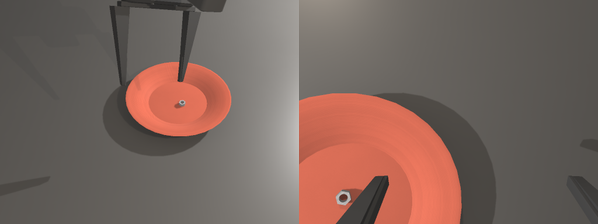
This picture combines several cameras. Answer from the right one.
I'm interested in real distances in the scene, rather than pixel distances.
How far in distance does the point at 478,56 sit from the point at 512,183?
0.128 meters

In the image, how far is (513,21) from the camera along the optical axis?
25.1cm

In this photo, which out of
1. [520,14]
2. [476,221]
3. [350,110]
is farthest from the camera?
[520,14]

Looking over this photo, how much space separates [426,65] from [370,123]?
0.071m

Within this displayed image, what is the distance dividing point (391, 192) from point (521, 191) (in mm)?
127

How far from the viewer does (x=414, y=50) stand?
218 millimetres

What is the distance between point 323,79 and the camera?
0.639ft

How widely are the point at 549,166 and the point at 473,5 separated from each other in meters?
0.179

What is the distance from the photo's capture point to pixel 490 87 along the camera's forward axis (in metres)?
0.240

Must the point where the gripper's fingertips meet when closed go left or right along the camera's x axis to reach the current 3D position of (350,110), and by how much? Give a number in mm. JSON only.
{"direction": "left", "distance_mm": 86}

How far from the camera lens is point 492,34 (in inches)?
9.58

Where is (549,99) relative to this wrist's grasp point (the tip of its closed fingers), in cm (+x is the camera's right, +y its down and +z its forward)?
(9.2, -4.6, 14.2)

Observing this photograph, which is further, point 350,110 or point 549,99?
point 549,99

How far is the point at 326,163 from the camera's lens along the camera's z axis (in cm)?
18.9

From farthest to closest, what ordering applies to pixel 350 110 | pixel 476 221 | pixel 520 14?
pixel 520 14 → pixel 476 221 → pixel 350 110

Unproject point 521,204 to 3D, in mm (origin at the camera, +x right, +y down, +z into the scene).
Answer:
(72, 90, 245)

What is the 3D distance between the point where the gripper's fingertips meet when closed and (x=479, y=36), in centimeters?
16.0

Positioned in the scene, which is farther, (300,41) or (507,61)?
(507,61)

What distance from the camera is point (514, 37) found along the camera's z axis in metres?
0.251

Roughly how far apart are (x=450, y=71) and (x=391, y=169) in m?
0.101

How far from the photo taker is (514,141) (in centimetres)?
24.6

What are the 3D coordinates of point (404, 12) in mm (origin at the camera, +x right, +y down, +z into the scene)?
(-39, -87, 217)

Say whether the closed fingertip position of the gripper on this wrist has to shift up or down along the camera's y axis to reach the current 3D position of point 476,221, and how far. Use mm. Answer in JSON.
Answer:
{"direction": "down", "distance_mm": 69}

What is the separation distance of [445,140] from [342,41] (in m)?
0.119

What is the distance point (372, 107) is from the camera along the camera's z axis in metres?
0.188

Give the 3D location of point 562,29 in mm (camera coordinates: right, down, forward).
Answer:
(123, -90, 270)

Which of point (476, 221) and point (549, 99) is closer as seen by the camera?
point (476, 221)
